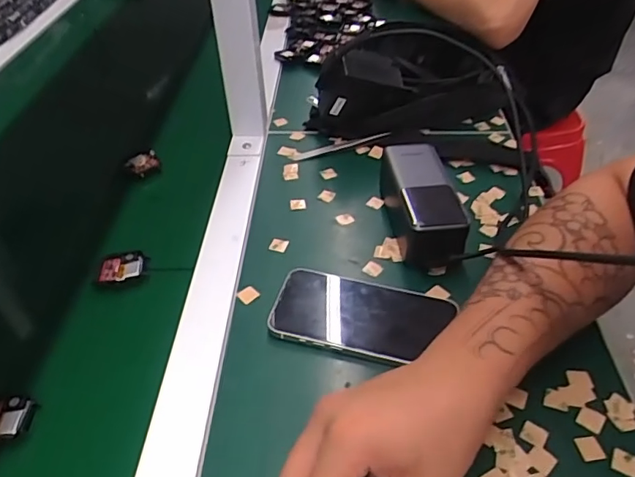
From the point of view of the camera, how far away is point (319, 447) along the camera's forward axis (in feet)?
0.906

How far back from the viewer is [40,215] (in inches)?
35.69

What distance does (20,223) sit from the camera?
34.29 inches

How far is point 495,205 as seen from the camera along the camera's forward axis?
1.771ft

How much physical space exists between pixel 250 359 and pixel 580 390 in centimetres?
24.8

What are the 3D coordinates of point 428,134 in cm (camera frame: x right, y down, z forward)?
(13.7, -12.9, 64.5)

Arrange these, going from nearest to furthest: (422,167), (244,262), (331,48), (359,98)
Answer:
1. (244,262)
2. (422,167)
3. (359,98)
4. (331,48)

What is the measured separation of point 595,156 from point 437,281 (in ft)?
6.089

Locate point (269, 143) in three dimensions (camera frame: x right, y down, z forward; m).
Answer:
(-0.059, -0.117, 0.636)

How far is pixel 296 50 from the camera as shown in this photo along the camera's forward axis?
84.0cm

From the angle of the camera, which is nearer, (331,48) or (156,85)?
(331,48)

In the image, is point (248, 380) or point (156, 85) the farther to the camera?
point (156, 85)

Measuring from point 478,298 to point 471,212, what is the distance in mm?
192

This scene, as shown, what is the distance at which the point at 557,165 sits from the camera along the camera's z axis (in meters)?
1.306

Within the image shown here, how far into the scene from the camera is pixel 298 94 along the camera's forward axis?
0.782 m

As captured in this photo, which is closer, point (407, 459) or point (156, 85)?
point (407, 459)

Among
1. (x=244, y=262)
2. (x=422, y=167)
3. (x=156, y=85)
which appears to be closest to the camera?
(x=244, y=262)

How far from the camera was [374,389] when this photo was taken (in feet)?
0.968

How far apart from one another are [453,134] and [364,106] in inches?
4.86

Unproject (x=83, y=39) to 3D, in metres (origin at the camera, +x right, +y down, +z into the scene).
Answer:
(-0.594, -0.507, 1.322)

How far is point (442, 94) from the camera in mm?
618

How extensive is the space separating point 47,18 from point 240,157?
0.680m
